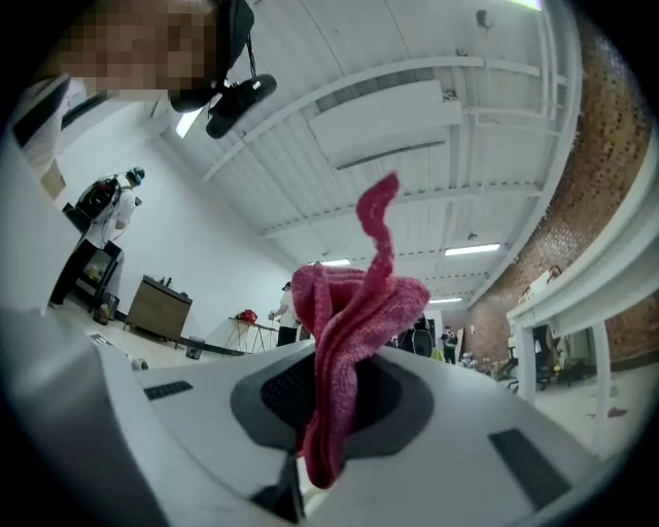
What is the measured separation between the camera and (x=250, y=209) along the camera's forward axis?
120.05 inches

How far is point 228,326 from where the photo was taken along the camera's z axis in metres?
2.596

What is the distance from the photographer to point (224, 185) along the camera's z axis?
8.248 ft

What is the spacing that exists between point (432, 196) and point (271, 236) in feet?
11.048

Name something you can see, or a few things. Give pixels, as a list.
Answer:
- cloth (344, 341)

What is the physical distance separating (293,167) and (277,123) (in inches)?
27.61

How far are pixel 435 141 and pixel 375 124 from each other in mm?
800

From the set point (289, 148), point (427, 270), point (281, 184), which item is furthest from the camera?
point (427, 270)

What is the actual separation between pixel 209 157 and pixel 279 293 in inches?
133.27

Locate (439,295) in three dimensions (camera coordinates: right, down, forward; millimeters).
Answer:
(3871, 1169, 5035)

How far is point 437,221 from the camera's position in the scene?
8.522 feet

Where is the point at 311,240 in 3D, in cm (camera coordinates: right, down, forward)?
(-53.5, -57.5, 371.5)

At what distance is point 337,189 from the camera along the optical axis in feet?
8.060

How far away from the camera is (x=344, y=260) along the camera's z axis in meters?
3.513

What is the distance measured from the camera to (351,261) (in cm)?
424.6

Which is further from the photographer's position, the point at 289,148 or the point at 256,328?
the point at 256,328

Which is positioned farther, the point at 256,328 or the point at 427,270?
the point at 427,270

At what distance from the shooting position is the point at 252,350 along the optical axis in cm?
295.9
